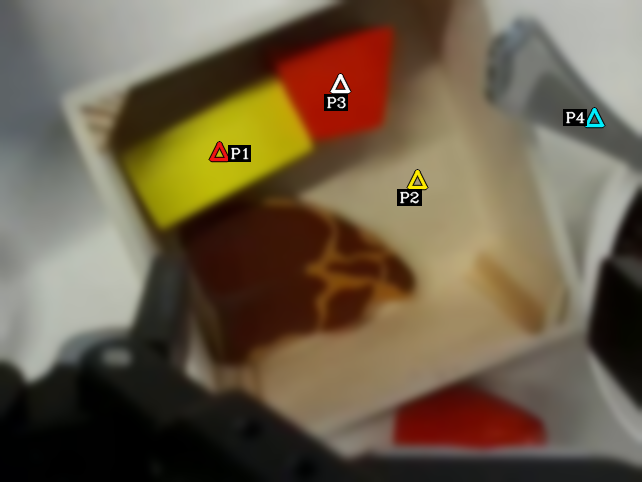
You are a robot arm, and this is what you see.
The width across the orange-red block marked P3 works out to 0.033 m.
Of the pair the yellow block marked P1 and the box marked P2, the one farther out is the box.
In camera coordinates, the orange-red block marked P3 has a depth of 0.243 m.
